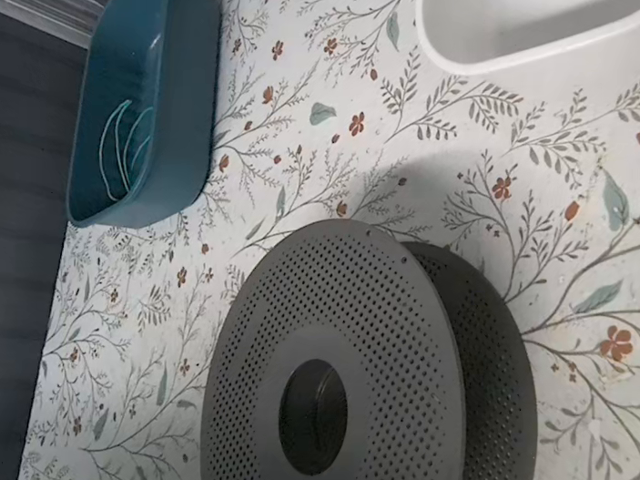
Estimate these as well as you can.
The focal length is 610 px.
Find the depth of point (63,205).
34.8 inches, roughly.
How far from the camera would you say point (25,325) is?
That's 33.3 inches.
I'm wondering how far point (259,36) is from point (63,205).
Just about 16.9 inches.
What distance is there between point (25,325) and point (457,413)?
Somewhere around 28.1 inches.
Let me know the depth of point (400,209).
Its depth is about 16.0 inches.
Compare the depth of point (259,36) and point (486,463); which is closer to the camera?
Going with point (486,463).
